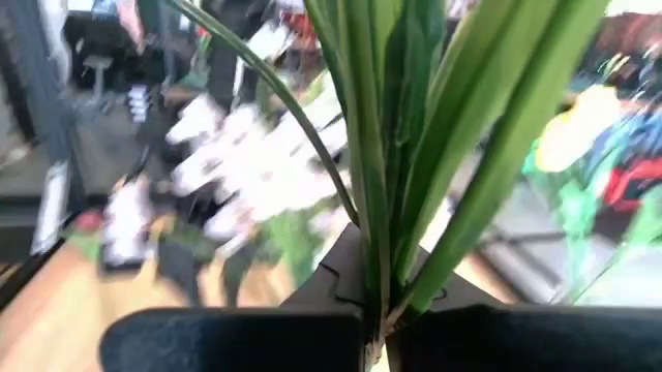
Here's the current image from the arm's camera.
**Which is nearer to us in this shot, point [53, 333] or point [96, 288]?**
point [53, 333]

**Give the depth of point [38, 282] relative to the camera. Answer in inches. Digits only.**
19.4

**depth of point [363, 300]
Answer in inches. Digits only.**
2.5

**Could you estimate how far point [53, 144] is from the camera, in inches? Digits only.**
23.4

